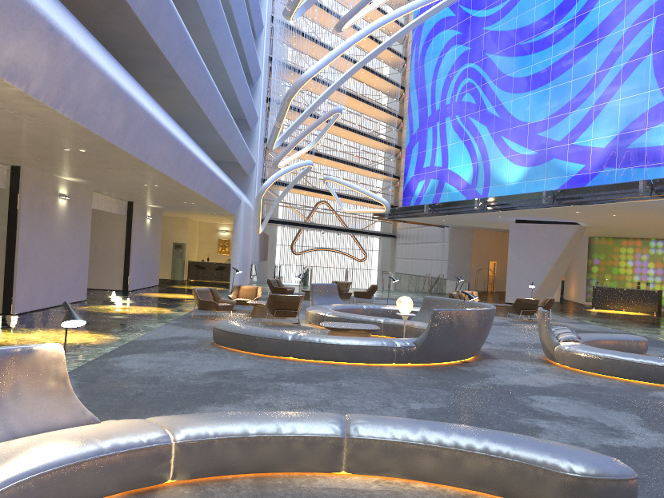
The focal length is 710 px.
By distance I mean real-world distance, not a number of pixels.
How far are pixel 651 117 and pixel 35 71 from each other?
21.5m

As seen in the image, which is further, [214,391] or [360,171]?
[360,171]

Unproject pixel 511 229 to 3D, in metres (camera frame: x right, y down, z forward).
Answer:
(8.83, -0.98, 34.79)

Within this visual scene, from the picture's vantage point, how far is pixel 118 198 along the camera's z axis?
26.2 metres

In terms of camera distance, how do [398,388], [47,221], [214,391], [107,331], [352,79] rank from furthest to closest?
1. [352,79]
2. [47,221]
3. [107,331]
4. [398,388]
5. [214,391]

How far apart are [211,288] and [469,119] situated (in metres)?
21.2

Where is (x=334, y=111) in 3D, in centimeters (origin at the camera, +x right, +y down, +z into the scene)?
(9, -594, 3065)

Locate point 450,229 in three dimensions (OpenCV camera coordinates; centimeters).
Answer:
(790, -134, 4742)

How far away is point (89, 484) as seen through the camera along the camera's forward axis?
15.2 ft

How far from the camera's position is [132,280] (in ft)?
90.2

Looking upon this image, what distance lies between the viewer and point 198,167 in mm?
19652

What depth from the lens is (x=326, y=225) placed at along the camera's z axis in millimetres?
51813

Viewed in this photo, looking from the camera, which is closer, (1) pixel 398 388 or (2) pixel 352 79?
(1) pixel 398 388

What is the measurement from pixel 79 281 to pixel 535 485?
59.9 feet

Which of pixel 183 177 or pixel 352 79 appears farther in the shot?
pixel 352 79

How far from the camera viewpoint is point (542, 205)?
27.0m

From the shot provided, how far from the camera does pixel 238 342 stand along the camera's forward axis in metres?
12.3

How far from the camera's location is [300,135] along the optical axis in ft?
101

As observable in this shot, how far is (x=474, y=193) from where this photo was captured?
3489 cm

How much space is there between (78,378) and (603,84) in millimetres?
23322

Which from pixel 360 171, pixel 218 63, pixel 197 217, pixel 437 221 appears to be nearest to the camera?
pixel 218 63

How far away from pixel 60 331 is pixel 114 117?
15.9 ft

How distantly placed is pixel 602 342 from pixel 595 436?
7.88 m
